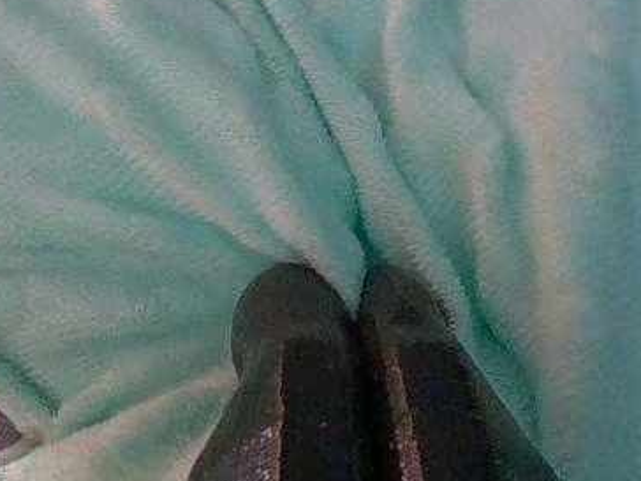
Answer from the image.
Could you estimate how far the surface at column 569, row 450 is from the camera in centimeters? -> 9.5
Could you estimate how far the surface at column 553, row 305 is from the camera in centimeters? -> 9.9
Could you estimate how far the surface at column 168, row 191 is from the camera in centimeters? -> 10.4
Could you estimate how far the surface at column 43, row 180 is from the camera in centimeters? -> 10.5
Could you estimate how far the surface at column 80, row 439 is from the camera in centimeters? -> 10.2
Could you estimate how far the surface at column 229, row 323 is from the camera in centimeters? -> 10.6
